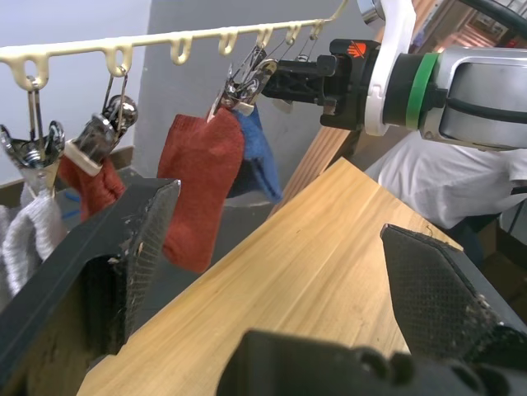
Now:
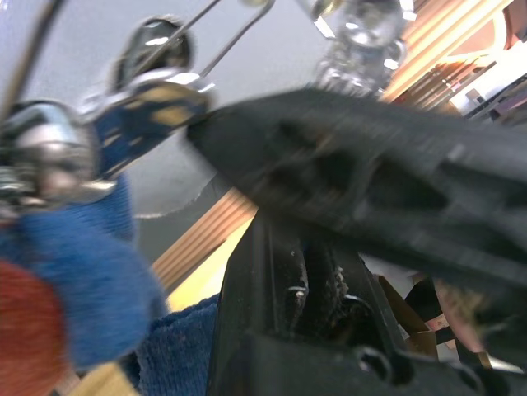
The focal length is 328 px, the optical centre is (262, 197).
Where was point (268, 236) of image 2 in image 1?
[295, 93]
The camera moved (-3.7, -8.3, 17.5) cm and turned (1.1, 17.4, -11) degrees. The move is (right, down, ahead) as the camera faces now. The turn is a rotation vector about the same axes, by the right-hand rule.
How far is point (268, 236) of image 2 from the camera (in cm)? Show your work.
In image 1: (295, 93)
Lens distortion: small
Without the rotation = (295, 93) rotated by (-1.1, -17.4, 11) degrees = (214, 98)
Disparity in y = 98 - 236 = -138 px
Pixels from centre = 98 - 197 = -99 px
Depth = (focal length * move down - pixels from centre * move ahead) / disparity = (328 * (-8.3) - (-99) * 17.5) / (-138) = (-2722.4 - (-1732.5)) / (-138) = -989.9 / (-138) = 7.2 cm
